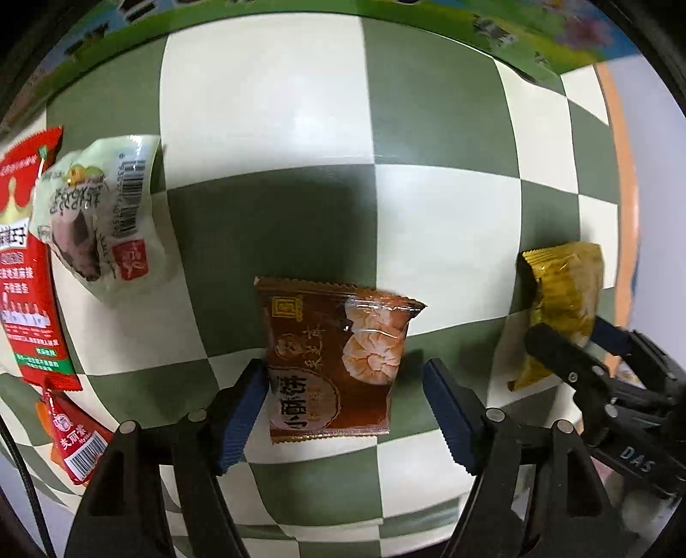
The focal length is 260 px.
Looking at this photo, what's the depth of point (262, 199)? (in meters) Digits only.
0.080
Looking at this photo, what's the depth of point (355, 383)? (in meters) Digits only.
0.102
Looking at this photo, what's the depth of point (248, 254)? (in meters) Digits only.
0.084
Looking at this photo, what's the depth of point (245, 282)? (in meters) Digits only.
0.086
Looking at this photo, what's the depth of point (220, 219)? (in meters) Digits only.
0.079
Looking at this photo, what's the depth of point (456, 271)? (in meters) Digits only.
0.099
